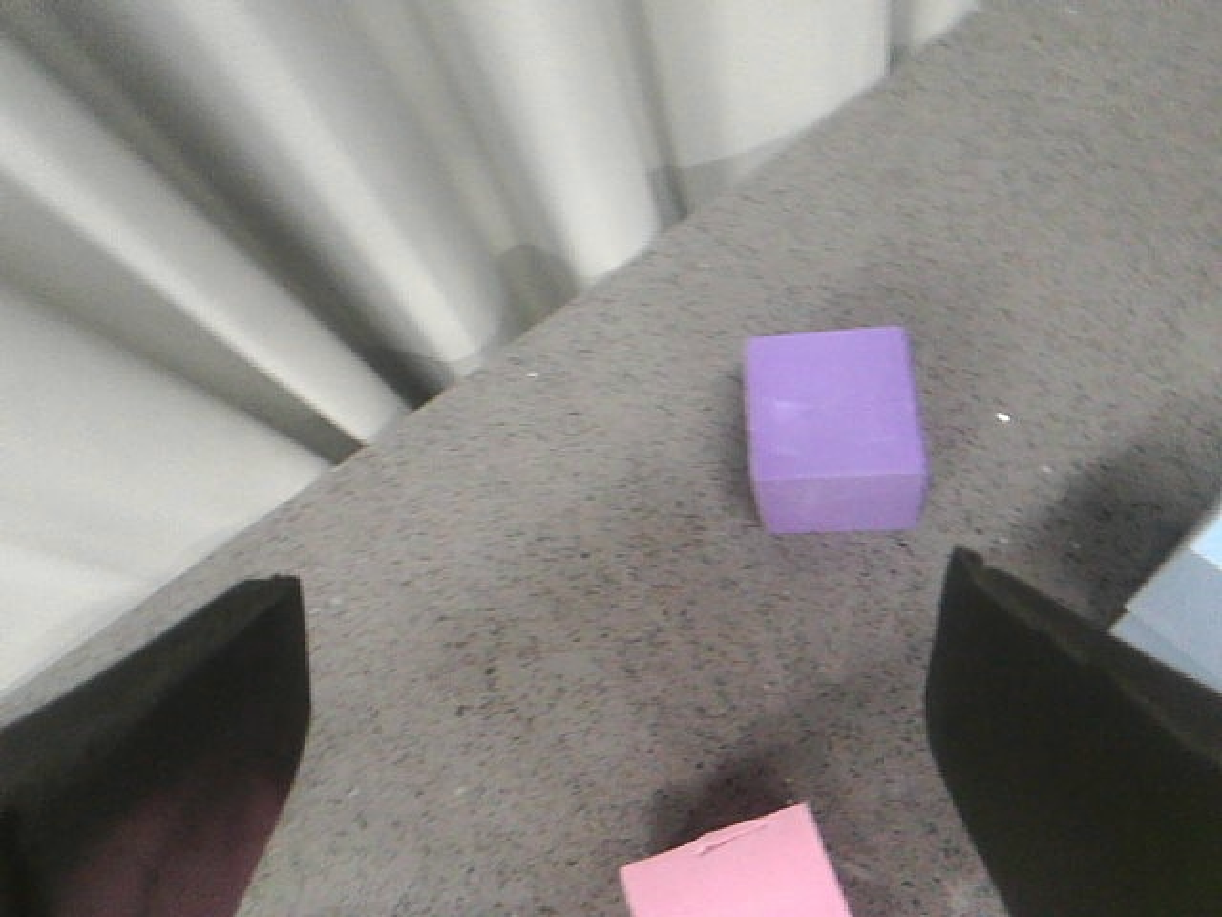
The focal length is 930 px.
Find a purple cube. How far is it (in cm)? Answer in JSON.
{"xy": [835, 426], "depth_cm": 33.4}
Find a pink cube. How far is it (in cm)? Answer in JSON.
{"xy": [736, 872], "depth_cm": 27.6}
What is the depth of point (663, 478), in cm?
40.4
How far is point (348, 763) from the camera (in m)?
0.378
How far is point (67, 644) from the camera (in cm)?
43.2
